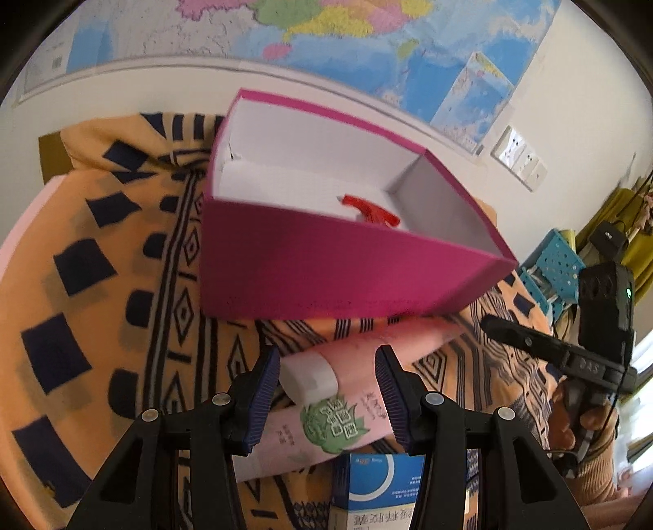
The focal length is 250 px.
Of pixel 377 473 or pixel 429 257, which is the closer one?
pixel 377 473

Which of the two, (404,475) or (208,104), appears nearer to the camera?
(404,475)

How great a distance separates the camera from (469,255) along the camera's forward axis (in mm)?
167

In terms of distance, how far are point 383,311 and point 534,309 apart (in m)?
0.41

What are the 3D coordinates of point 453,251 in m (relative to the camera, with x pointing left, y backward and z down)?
(-0.087, -0.157, -0.023)

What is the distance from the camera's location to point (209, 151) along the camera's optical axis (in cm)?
26.7

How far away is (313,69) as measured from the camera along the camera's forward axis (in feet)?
0.80

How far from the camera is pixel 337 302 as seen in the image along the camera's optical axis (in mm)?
182

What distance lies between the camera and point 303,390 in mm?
132

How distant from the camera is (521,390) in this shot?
0.767 feet

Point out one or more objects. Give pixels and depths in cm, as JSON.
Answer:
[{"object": "magenta box", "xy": [327, 269], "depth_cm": 14.6}]

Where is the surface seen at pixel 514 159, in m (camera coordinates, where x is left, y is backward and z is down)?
(-0.423, -0.397, -0.283)

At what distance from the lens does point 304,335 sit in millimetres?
187

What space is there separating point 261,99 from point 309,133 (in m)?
0.08

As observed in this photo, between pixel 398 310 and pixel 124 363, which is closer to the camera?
pixel 124 363

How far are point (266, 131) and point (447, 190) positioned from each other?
0.832 ft

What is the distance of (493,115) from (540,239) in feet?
2.03

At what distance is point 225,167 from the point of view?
0.888ft
